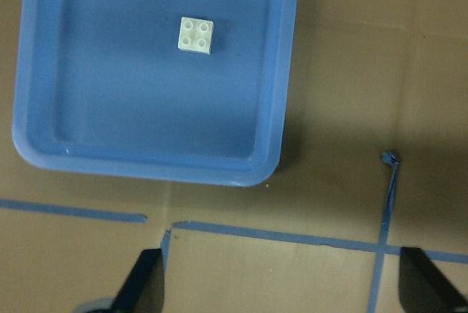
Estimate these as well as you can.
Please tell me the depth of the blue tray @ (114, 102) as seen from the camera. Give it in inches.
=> 16.2 in
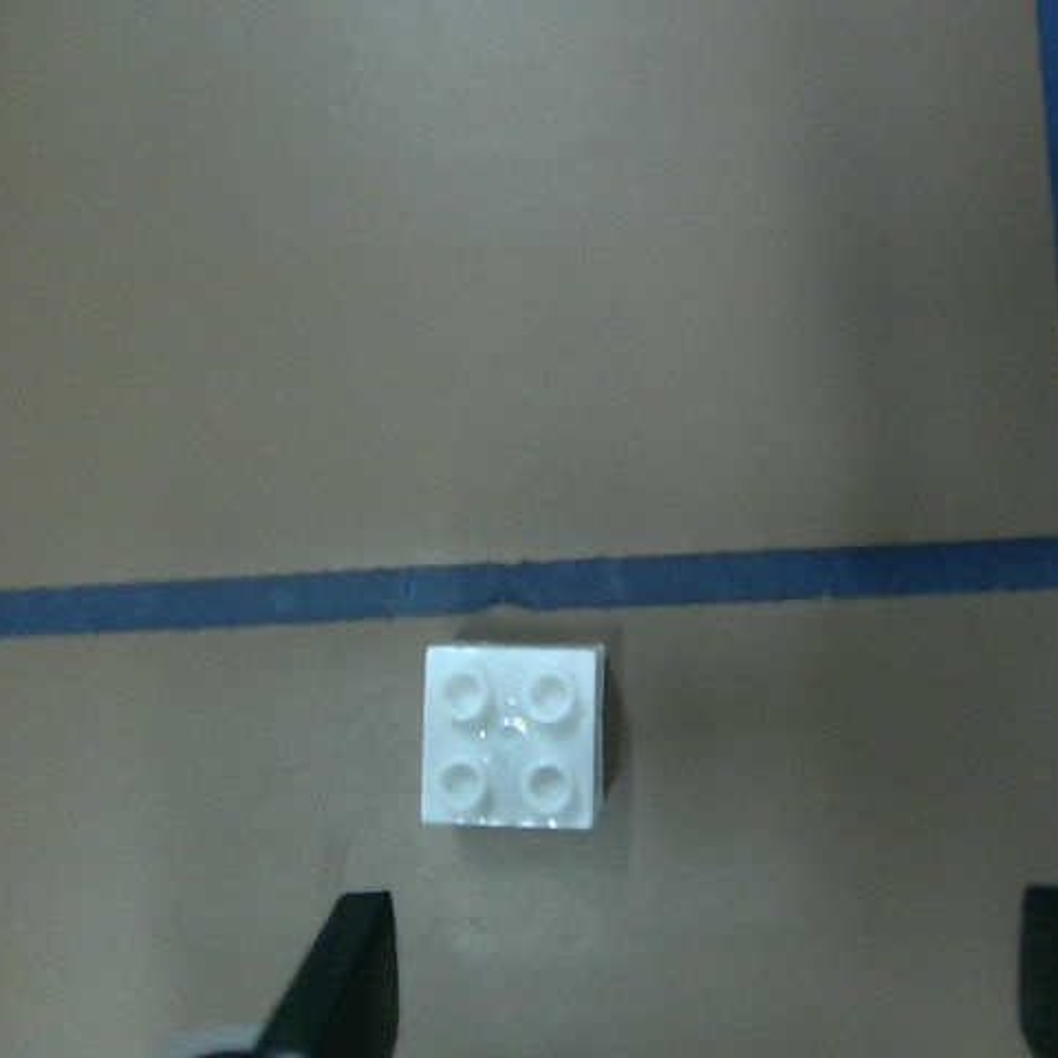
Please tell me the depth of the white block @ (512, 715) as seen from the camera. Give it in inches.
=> 7.7 in
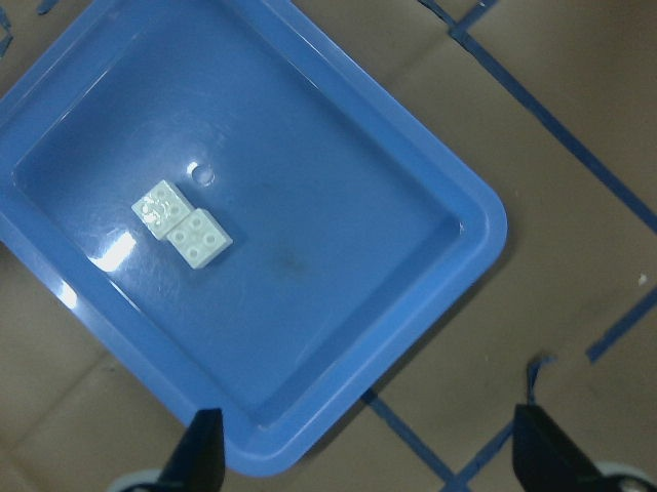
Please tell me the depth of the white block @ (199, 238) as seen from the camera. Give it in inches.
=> 13.6 in
